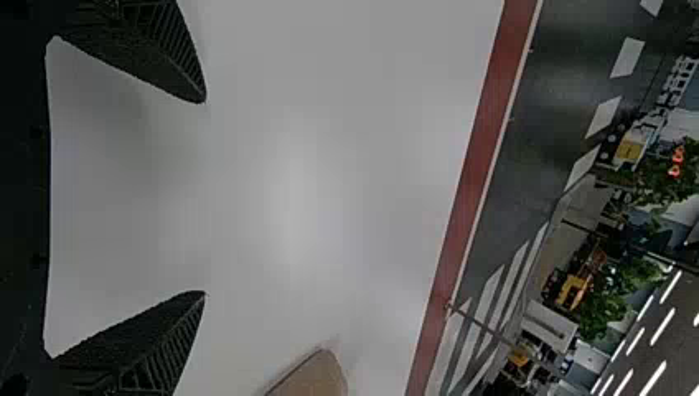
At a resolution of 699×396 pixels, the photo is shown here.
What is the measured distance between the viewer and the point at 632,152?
22.722 feet

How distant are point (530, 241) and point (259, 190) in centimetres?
583.9

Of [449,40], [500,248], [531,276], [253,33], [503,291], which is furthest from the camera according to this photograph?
[531,276]

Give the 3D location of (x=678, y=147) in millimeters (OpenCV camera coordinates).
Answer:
(6869, -1021, 7390)

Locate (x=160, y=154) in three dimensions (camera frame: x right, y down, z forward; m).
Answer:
(-0.103, -0.023, 0.194)

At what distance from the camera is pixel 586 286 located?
315.15 inches

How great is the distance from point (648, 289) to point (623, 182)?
4.879 m

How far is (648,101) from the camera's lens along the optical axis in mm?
8713

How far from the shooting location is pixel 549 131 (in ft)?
12.709

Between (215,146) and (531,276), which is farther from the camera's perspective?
(531,276)

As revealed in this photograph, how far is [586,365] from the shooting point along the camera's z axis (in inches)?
373.44

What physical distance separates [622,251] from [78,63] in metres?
12.506

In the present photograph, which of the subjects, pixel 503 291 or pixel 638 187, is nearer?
pixel 503 291

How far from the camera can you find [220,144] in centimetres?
21.7

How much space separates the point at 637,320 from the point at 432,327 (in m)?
9.197

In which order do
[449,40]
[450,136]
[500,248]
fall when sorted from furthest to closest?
[500,248]
[450,136]
[449,40]

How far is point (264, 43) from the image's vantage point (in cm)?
21.3

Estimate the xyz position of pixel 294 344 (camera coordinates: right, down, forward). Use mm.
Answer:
(-56, 149, 360)

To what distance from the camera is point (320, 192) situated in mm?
301

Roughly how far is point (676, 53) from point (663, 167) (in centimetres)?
447.3

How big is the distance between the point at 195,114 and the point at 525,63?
9.809 feet

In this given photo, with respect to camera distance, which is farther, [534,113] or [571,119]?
[571,119]

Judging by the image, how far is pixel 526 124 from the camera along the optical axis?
10.573 ft
